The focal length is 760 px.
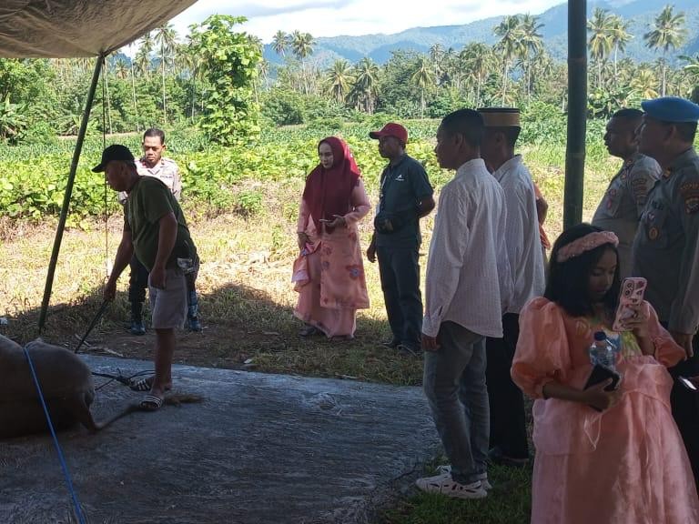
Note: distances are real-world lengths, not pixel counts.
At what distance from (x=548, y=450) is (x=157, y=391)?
260 centimetres

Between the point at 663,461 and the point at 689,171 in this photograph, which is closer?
the point at 663,461

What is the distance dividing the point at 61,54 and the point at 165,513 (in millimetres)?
3590

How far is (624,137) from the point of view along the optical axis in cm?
390

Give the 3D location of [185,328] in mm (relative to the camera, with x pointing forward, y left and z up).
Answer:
(6973, 1513, -616)

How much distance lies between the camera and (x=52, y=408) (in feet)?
12.5

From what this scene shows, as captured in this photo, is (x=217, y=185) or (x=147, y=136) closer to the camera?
(x=147, y=136)

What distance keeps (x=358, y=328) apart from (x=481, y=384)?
3667 mm

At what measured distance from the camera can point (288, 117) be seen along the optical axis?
181 ft

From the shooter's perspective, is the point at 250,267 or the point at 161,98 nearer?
the point at 250,267

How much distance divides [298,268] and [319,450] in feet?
9.94

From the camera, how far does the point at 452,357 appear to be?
122 inches

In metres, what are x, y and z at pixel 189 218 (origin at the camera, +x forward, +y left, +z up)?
(12.27, 2.59, 0.70)

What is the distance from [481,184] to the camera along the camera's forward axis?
10.0 feet

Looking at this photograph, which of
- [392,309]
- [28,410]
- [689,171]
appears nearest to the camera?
[689,171]

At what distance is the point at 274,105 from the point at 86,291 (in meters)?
47.4

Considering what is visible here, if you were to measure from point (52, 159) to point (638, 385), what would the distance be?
16554 mm

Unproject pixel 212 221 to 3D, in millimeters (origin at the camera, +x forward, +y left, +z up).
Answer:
(12070, 2184, 646)

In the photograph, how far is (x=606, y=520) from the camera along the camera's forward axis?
2.33 metres

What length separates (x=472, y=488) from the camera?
3.25 m

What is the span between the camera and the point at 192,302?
6.68m

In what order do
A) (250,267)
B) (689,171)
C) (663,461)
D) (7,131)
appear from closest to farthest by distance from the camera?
(663,461) < (689,171) < (250,267) < (7,131)

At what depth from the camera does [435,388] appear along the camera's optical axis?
3.11 metres
